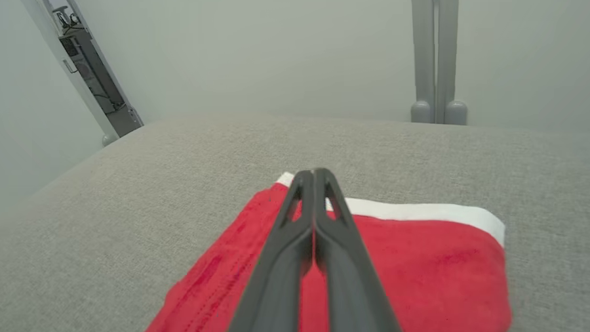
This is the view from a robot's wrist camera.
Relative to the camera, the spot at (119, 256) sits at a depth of 28.5 centimeters.
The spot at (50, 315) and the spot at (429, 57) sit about 64.6 centimeters from each other.
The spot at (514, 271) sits 18.7 centimeters from the camera.
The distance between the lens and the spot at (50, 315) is 25.5 centimeters.
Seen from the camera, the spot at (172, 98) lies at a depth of 101.0 centimeters.
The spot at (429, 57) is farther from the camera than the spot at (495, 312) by 45.2 centimeters.
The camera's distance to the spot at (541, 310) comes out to 16.7 centimeters.
